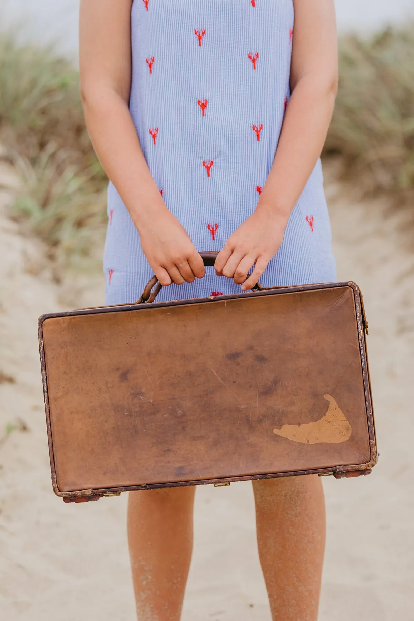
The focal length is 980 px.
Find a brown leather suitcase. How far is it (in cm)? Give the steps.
Pixel: (207, 389)
Endpoints: (46, 406), (368, 374)
Span in the image = √((368 - 46)² + (406 - 374)²) = 324 px
Physical span ≈ 52.0 cm
Distance = focal length · physical span / span in the image = 980 · 52.0 / 324 = 157.3 cm
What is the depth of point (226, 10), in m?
1.658
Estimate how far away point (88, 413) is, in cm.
159.0
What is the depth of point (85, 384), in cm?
159.2
